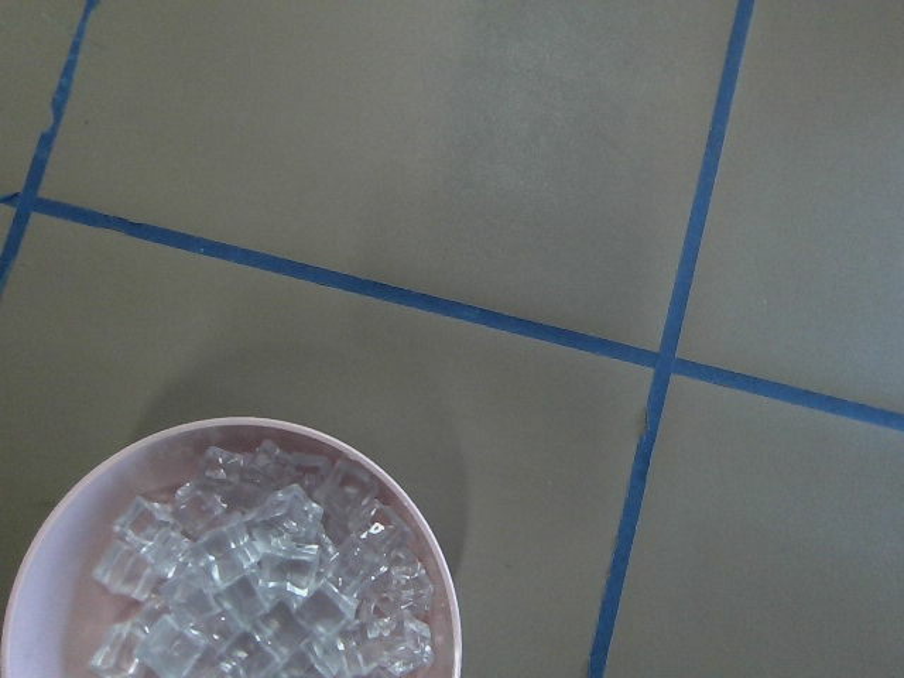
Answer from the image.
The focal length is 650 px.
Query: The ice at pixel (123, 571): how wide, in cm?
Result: ~3.0 centimetres.
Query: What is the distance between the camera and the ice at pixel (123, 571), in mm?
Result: ~334 millimetres.
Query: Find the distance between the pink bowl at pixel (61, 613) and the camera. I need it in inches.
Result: ~12.5 inches.
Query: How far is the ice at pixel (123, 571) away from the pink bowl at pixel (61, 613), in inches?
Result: ~1.2 inches.
